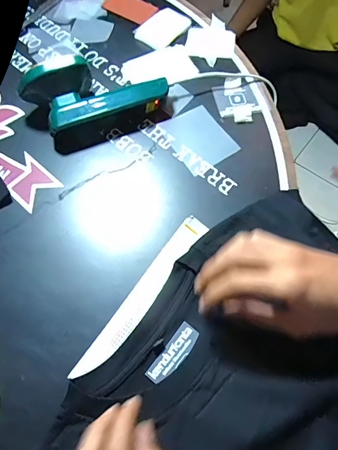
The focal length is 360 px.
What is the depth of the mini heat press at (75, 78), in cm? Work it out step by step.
Edge pixels: (18, 91), (168, 85)
Real span ≈ 20.0 cm
Span in the image = sqrt((168 - 18)^2 + (91 - 85)^2) = 150 px
Distance = focal length * real span / span in the image = 360 * 20.0 / 150 = 48.0 cm
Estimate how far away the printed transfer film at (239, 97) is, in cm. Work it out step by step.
Edge pixels: (214, 100), (259, 100)
Real span ≈ 6.4 cm
Span in the image = 259 - 214 = 45 px
Distance = focal length * real span / span in the image = 360 * 6.4 / 45 = 51.2 cm
